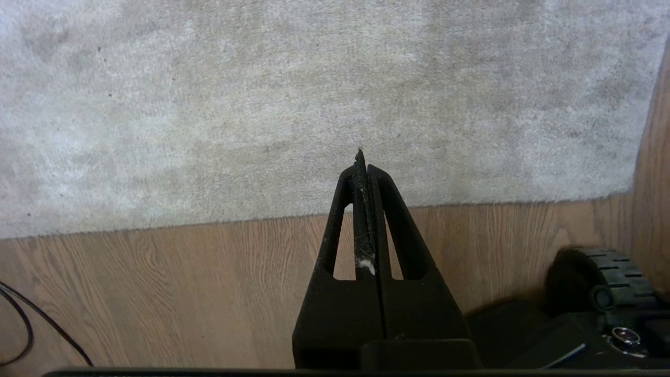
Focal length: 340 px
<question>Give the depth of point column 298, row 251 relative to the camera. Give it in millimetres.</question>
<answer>560 millimeters</answer>
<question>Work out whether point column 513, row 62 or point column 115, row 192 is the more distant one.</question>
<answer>point column 115, row 192</answer>
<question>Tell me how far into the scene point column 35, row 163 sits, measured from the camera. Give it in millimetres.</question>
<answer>528 millimeters</answer>
